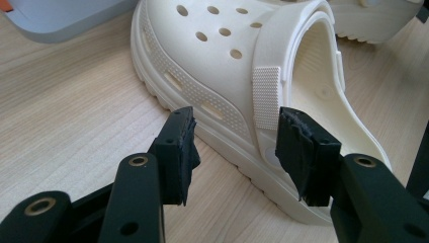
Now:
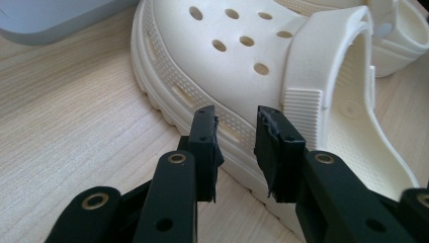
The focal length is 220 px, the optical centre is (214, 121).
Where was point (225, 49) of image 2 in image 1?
[206, 39]
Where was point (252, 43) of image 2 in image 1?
[229, 33]
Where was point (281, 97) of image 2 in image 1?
[251, 76]
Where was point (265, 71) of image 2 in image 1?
[239, 55]
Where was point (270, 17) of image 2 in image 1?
[246, 12]
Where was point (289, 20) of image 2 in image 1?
[262, 14]
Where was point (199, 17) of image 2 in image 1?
[185, 14]
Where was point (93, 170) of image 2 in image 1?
[99, 146]
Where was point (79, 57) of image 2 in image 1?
[87, 52]
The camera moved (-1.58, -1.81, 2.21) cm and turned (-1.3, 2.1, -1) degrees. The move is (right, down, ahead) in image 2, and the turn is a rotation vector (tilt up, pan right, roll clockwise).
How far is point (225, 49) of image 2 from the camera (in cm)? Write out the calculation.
Match in image 1: (206, 39)
Lens distortion: small
Corrected for the turn = (206, 39) rotated by (1.3, -2.1, 1) degrees = (199, 33)
Parallax in x = 199 - 225 = -26 px
Pixels from centre = 199 - 214 = -15 px
Depth = (focal length * move right - pixels from centre * move ahead) / parallax = (220 * (-1.58) - (-15) * 2.21) / (-26) = (-347.6 - (-33.15)) / (-26) = -314.45 / (-26) = 12.1 cm
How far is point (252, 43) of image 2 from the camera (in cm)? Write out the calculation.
Match in image 1: (229, 33)
Lens distortion: small
Corrected for the turn = (229, 33) rotated by (1.3, -2.1, 1) degrees = (223, 28)
Parallax in x = 223 - 252 = -29 px
Pixels from centre = 223 - 214 = 9 px
Depth = (focal length * move right - pixels from centre * move ahead) / parallax = (220 * (-1.58) - 9 * 2.21) / (-29) = (-347.6 - 19.89) / (-29) = -367.49 / (-29) = 12.7 cm
